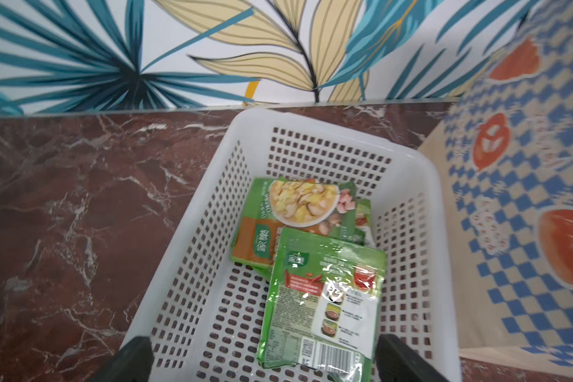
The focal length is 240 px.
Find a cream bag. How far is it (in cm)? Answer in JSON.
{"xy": [529, 184], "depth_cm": 19.8}
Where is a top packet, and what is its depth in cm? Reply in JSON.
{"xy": [322, 303], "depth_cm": 28.3}
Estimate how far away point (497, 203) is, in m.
0.225
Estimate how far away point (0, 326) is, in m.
0.275
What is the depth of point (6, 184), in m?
0.362
